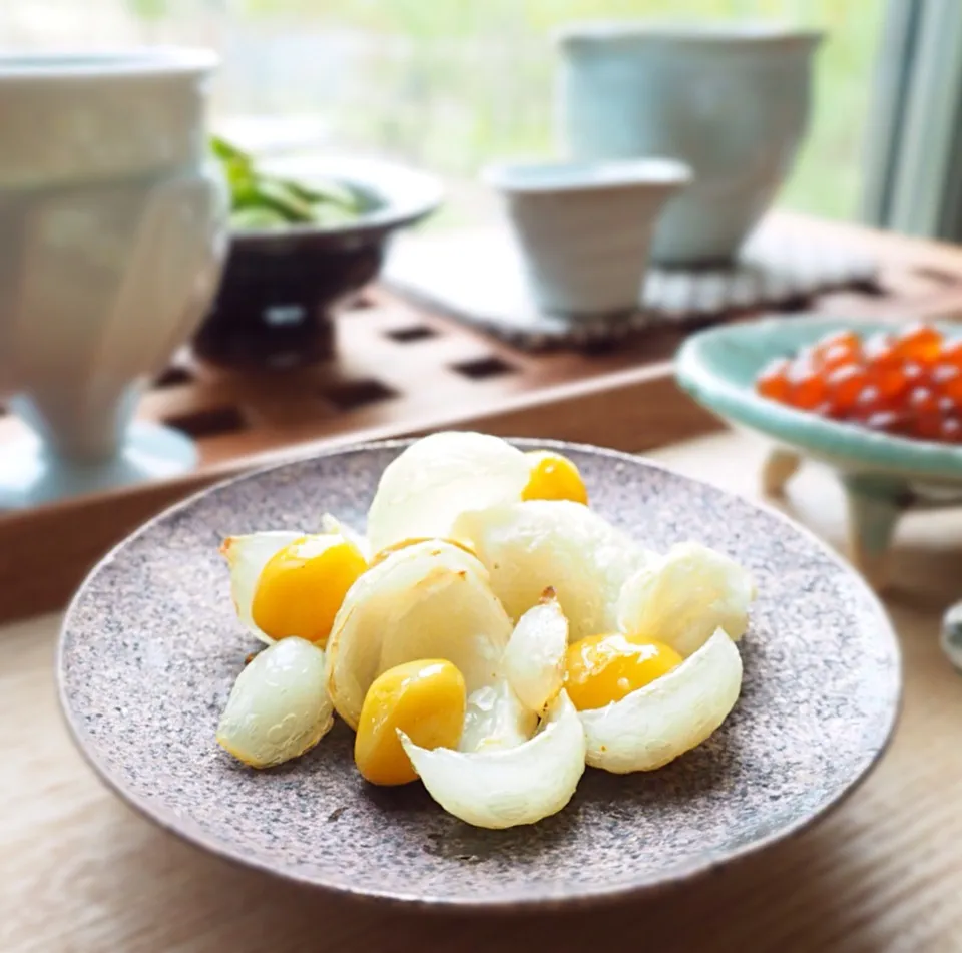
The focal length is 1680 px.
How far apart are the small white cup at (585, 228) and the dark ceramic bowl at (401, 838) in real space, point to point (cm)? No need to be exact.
Going straight from the small white cup at (585, 228) to the dark ceramic bowl at (401, 838) covers 25 cm.
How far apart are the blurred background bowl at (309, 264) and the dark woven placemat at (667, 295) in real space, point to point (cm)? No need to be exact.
Going straight from the blurred background bowl at (309, 264) to the dark woven placemat at (667, 295) covers 14 cm.
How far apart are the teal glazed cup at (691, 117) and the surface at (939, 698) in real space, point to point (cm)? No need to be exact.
Going straight from the teal glazed cup at (691, 117) to the surface at (939, 698) covers 25 cm.
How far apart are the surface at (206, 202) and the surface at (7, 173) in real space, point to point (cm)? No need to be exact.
Going straight from the surface at (206, 202) to the surface at (7, 173) covers 5 cm.
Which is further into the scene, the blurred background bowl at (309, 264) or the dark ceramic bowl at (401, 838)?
Out of the blurred background bowl at (309, 264) and the dark ceramic bowl at (401, 838), the one further from the camera is the blurred background bowl.
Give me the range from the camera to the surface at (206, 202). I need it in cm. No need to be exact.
From the viewpoint of this photo, the surface at (206, 202) is 42 cm away.
